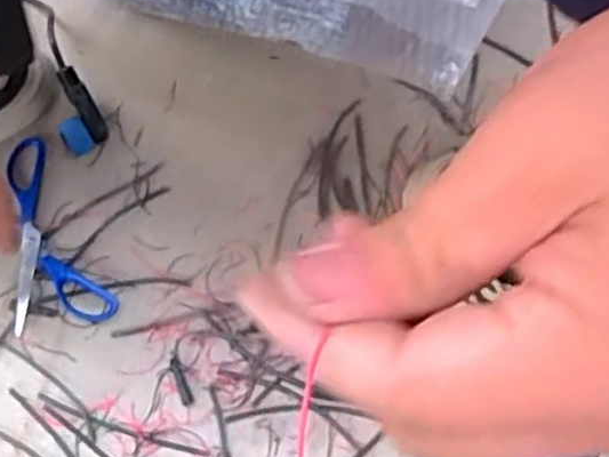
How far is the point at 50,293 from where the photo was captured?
63.4 centimetres

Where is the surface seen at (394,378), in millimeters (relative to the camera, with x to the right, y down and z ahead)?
(16, 27, 149)

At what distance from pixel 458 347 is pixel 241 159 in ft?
1.852

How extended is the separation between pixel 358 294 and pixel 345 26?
387mm

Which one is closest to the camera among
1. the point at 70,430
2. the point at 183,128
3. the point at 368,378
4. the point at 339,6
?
the point at 368,378

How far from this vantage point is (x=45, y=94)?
0.671m

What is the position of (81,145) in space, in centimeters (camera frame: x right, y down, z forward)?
(-19.0, -7.1, 66.1)

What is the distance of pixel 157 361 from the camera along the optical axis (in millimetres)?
638

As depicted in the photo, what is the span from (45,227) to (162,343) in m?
0.137

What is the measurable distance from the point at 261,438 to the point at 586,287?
20.80 inches

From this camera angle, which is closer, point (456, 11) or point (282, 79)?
point (456, 11)

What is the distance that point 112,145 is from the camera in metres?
0.678

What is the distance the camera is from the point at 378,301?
159 mm

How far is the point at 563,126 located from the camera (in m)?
0.142

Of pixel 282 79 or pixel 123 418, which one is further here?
pixel 282 79

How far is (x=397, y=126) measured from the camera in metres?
0.722

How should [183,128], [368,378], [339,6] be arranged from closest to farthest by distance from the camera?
1. [368,378]
2. [339,6]
3. [183,128]

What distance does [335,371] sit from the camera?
0.157 metres

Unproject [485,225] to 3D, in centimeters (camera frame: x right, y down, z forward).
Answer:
(3.2, -0.1, 15.1)

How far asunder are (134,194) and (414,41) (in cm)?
26.5

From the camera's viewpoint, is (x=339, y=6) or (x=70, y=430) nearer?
(x=339, y=6)

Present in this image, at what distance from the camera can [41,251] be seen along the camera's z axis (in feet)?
2.097

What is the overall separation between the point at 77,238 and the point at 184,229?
0.297 feet
